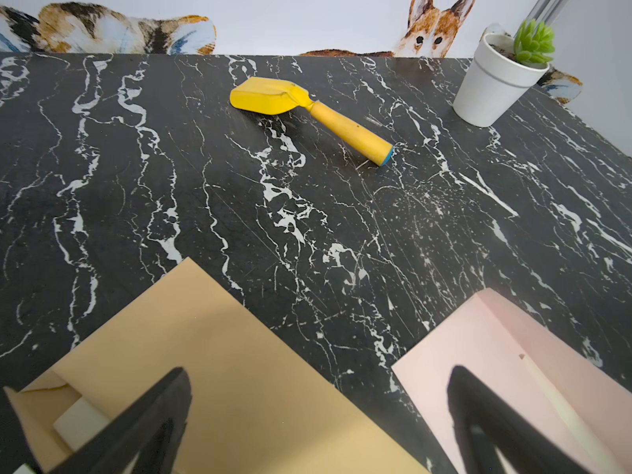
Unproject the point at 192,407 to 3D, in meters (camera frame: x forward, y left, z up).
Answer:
(0.161, 0.073, -0.095)

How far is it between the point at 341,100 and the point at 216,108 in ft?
0.54

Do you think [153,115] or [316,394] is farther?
[153,115]

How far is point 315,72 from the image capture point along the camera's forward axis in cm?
38.8

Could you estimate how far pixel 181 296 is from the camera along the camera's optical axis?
0.19m

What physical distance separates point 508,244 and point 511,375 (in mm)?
129

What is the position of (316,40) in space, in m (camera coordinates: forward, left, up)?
(0.424, -0.001, 0.300)

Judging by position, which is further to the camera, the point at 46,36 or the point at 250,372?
the point at 46,36

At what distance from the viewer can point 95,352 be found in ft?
0.54

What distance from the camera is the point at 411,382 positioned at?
0.625 ft

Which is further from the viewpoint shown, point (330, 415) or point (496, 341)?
point (496, 341)

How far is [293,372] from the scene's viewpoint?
0.591 ft

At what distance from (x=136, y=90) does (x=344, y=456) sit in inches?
14.75

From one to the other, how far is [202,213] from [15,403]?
0.15m

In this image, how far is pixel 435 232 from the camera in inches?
10.58

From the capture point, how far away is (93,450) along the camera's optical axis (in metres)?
0.06

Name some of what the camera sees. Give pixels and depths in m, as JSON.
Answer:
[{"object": "tan envelope", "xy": [215, 349], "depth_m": 0.178}, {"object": "white slip", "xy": [79, 422], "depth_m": 0.148}, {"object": "pale strip", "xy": [556, 401], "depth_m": 0.202}]

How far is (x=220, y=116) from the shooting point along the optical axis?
29.8cm
